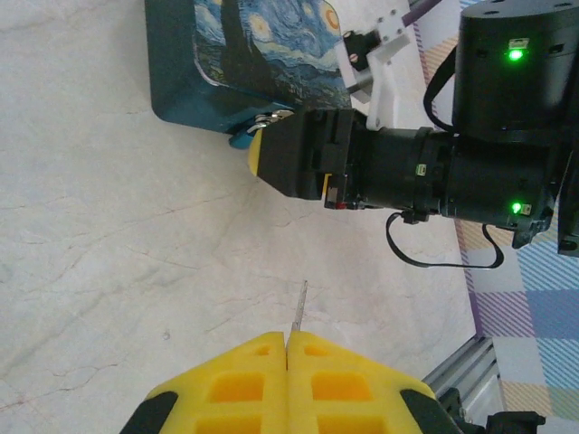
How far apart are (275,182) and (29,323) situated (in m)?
0.173

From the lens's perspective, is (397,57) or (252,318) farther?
(397,57)

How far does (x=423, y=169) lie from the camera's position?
8.67 inches

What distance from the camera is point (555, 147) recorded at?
0.183 metres

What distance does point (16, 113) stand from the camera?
0.217 m

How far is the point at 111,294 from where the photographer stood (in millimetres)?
237

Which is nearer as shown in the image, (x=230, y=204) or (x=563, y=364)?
(x=230, y=204)

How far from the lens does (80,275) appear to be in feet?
0.742

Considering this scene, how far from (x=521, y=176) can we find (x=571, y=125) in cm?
3.2

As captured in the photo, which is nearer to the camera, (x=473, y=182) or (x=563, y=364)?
(x=473, y=182)

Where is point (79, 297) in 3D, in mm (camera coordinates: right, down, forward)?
(-130, 51, 223)

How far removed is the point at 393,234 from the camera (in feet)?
1.695

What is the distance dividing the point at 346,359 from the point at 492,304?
76.0 centimetres

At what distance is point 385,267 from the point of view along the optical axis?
478 millimetres

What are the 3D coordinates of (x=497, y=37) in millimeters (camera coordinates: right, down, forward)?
(97, -82, 160)

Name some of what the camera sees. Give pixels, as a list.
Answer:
- thin silver key blade [300,307]

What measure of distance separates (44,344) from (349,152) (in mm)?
217

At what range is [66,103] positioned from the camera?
0.238 metres
